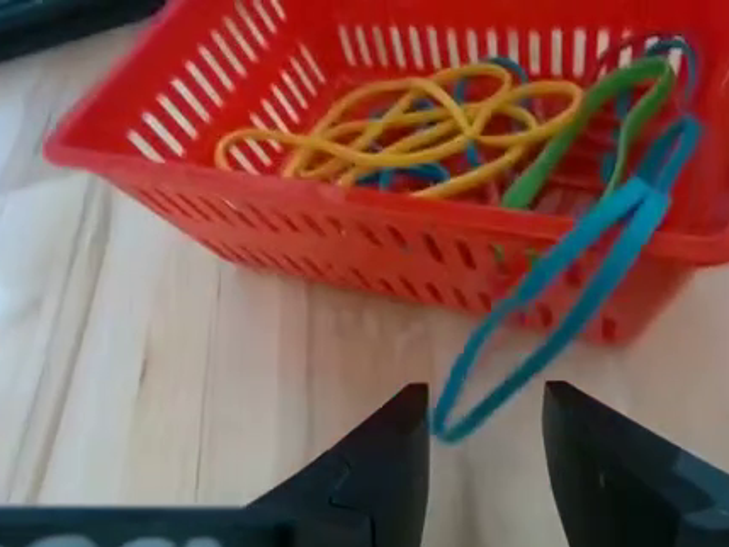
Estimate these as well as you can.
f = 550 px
You're trying to reach the small red square plastic bin located at (238,62). Move left or right?
=> left
For this image, determine the depth of the small red square plastic bin located at (238,62). In centimetres, please. No need to be exact. Just the number.
=> 17
To center the gripper's aim on the small red square plastic bin located at (238,62), which vertical direction in the camera picture?
=> up
